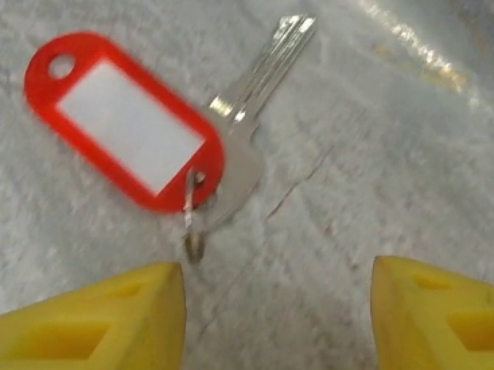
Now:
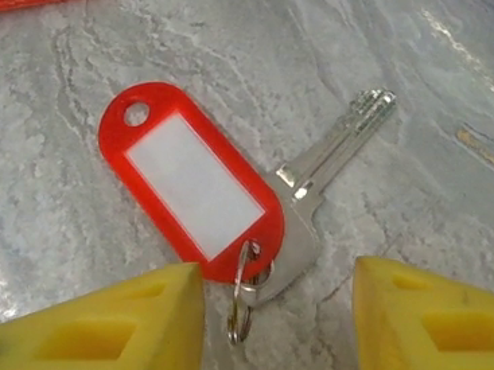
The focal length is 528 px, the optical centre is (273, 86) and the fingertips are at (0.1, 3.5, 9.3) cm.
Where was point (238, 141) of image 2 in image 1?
[169, 80]
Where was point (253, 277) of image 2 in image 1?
[201, 202]
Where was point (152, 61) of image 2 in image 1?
[70, 12]
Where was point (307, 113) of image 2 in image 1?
[233, 46]
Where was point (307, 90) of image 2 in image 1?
[230, 24]
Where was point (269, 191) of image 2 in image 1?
[207, 123]
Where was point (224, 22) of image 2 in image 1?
out of view
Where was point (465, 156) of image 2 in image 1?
[382, 68]
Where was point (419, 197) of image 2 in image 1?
[346, 110]
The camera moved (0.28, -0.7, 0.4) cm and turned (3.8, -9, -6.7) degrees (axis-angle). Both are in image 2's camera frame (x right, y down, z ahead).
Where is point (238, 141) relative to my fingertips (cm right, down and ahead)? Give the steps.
Match in image 1: (169, 80)
Lens distortion: small
Without the rotation = (169, 80) rotated by (-3.8, 9, 6.7) degrees = (252, 108)
Shift in y = 108 - 141 = -33 px
Pixels from centre = 108 - 86 = 22 px
Depth = (focal length * move down - pixels from centre * move ahead) / shift = (528 * (-0.7) - 22 * 0.4) / (-33) = (-369.6 - 8.8) / (-33) = -378.4 / (-33) = 11.5 cm
Right of the camera = (x - centre x) * depth / focal length = (238 - 273) * 11.5 / 528 = -0.8 cm
Down from the camera = (y - centre y) * depth / focal length = (141 - 86) * 11.5 / 528 = 1.2 cm
From the fingertips = (right, down, depth) - fingertips = (-0.8, 1.2, 11.5) - (0.1, 3.5, 9.3) = (-0.9, -2.3, 2.2) cm
Between the fingers? no
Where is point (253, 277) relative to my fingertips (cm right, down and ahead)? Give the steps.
Match in image 1: (201, 202)
Lens distortion: small
Without the rotation = (201, 202) rotated by (-3.8, 9, 6.7) degrees = (269, 233)
Shift in y = 233 - 277 = -44 px
Pixels from centre = 233 - 86 = 147 px
Depth = (focal length * move down - pixels from centre * move ahead) / shift = (528 * (-0.7) - 147 * 0.4) / (-44) = (-369.6 - 58.8) / (-44) = -428.4 / (-44) = 9.7 cm
Right of the camera = (x - centre x) * depth / focal length = (253 - 273) * 9.7 / 528 = -0.4 cm
Down from the camera = (y - centre y) * depth / focal length = (277 - 86) * 9.7 / 528 = 3.5 cm
From the fingertips = (right, down, depth) - fingertips = (-0.4, 3.5, 9.7) - (0.1, 3.5, 9.3) = (-0.5, 0.0, 0.4) cm
Between the fingers? yes
